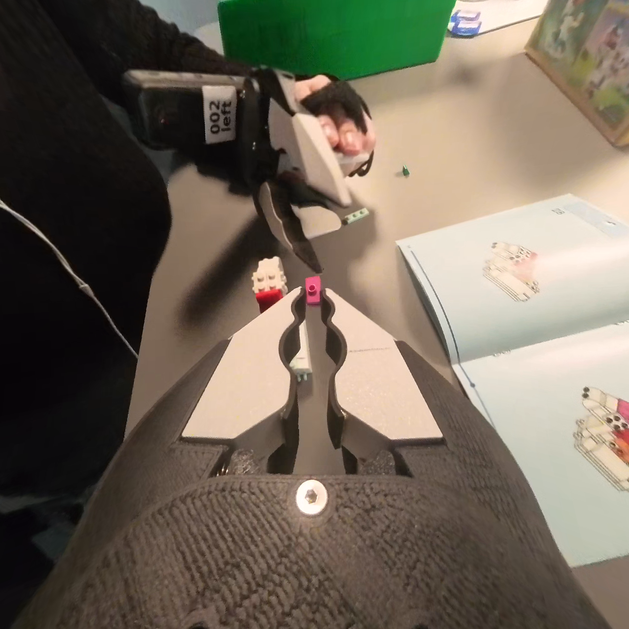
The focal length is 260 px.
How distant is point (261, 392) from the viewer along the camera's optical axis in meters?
0.08

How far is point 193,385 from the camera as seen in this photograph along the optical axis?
0.08 meters

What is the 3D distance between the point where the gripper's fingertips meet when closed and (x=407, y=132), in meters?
0.28

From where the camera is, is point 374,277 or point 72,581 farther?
point 374,277

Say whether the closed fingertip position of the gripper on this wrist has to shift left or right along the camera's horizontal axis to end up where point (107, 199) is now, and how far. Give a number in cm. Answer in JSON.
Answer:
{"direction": "left", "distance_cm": 20.2}

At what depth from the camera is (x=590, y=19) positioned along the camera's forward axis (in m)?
0.26

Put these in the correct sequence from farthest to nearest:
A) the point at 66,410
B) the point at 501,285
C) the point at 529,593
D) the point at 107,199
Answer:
the point at 66,410, the point at 107,199, the point at 501,285, the point at 529,593

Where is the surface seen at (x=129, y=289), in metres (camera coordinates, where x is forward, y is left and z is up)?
(0.281, 0.197, 0.027)

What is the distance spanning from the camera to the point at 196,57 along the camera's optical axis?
307 mm

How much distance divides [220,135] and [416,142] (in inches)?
8.66

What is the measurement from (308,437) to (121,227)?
27.4 cm

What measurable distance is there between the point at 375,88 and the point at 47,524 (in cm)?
73.4

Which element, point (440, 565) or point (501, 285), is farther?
point (501, 285)

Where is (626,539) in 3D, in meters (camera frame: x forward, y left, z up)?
(0.152, -0.180, -0.130)

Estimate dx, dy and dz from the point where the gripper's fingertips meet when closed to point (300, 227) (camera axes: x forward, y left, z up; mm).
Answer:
(48, 10, 53)

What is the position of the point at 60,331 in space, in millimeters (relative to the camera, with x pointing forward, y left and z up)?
(242, 233, -15)

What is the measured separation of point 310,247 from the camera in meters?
0.19

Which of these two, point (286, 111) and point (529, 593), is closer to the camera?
point (529, 593)

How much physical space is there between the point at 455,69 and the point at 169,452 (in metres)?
0.51

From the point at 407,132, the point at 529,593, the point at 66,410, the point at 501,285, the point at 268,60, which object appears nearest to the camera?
the point at 529,593

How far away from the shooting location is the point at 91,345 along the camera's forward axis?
26.8cm

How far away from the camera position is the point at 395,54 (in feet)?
1.15

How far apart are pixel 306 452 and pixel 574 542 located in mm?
166

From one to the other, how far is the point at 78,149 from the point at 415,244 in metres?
0.32

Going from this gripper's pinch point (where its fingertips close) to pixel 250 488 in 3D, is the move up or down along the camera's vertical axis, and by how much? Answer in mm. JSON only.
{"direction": "down", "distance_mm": 47}

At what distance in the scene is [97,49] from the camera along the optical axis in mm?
278

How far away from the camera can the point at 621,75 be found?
246 mm
